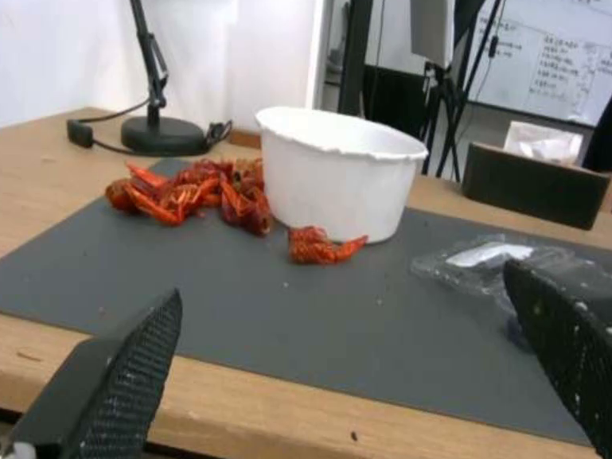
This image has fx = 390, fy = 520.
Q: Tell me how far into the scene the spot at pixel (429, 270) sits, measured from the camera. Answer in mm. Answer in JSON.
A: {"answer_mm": 423}
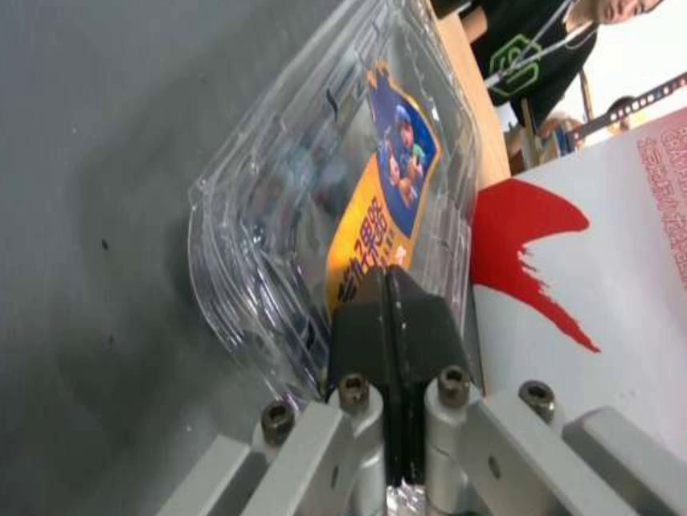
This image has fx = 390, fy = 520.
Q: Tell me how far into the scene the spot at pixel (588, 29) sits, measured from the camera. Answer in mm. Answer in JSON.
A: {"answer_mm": 1575}
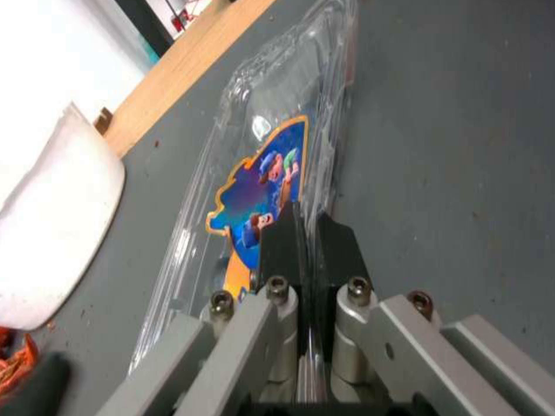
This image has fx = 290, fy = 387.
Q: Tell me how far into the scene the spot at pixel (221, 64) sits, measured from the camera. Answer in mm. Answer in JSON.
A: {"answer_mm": 339}
